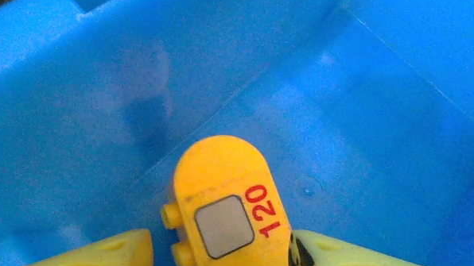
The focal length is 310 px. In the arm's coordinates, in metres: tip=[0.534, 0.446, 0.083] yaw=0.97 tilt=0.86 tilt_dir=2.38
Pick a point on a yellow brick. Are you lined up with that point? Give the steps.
Yellow brick: at (231, 224)
Going straight down, the gripper lands at: (211, 248)
Error right in the picture: about 0.007 m
Error up in the picture: about 0.008 m
Picture right, in the arm's axes = (cos(yaw), sin(yaw)) = (cos(0.97), sin(0.97)) = (0.565, 0.825)
Picture up, in the arm's axes = (-sin(yaw), cos(yaw)) = (-0.825, 0.565)
Move = error right * picture right + error up * picture up = 0.007 * (0.565, 0.825) + 0.008 * (-0.825, 0.565) = (-0.003, 0.010) m
Goal = tip + move = (0.534, 0.446) + (-0.003, 0.010) = (0.531, 0.456) m
Distance to move = sqrt((-0.003)^2 + 0.010^2) = 0.010 m
Lined up (within 0.02 m)? 0.010 < 0.02, so yes
